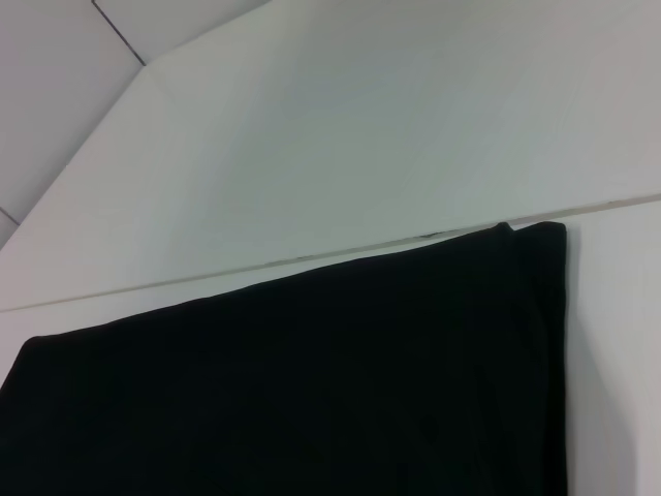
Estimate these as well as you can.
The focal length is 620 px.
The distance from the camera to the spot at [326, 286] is 44.8 cm.
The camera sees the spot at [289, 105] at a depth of 71.0 cm.
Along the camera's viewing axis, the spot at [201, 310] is 52.2 cm out.
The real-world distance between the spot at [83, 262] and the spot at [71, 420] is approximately 25.4 cm.
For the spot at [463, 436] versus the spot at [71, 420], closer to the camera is the spot at [463, 436].
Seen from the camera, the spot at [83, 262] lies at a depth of 72.7 cm.
